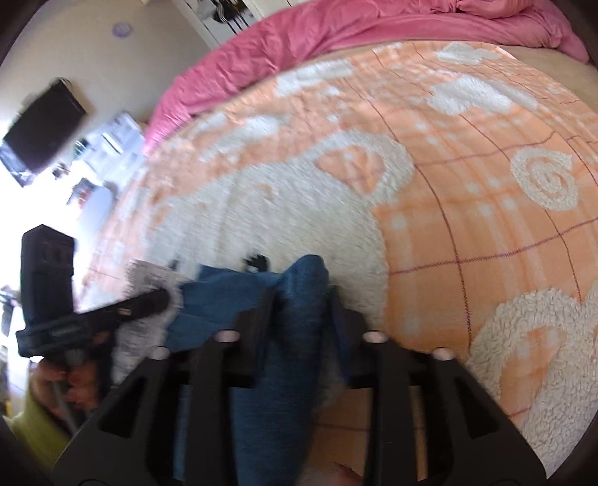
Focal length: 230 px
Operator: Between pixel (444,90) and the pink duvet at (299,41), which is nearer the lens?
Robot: pixel (444,90)
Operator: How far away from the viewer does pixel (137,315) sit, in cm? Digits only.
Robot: 13.0
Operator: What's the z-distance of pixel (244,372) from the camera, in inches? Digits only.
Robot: 2.5
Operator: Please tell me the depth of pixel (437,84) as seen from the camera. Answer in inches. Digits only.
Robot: 7.4
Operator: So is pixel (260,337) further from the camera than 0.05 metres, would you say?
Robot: Yes
